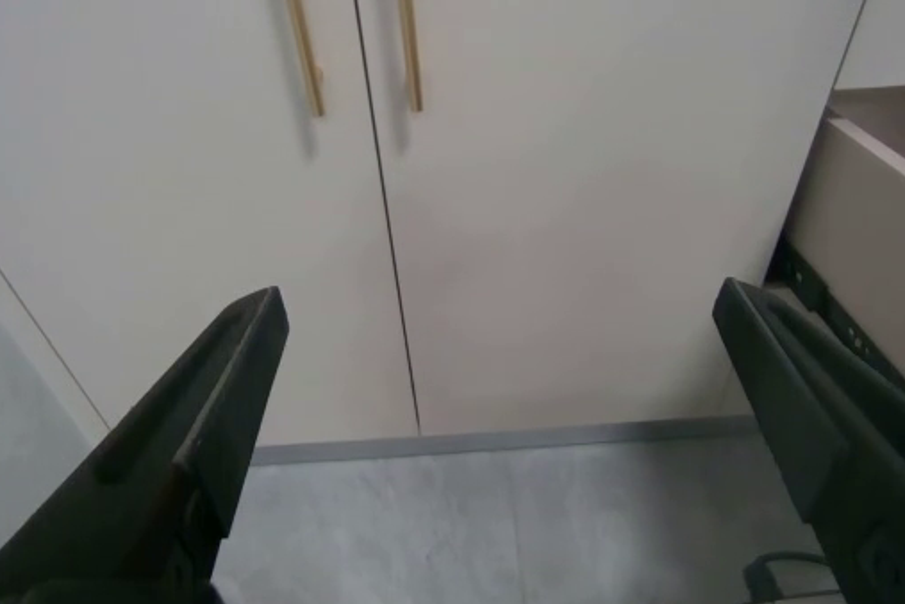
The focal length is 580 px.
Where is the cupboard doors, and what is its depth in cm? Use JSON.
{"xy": [570, 197], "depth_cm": 54.8}
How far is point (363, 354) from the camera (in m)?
0.663
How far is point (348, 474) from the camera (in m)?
0.839
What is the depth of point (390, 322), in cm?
63.3
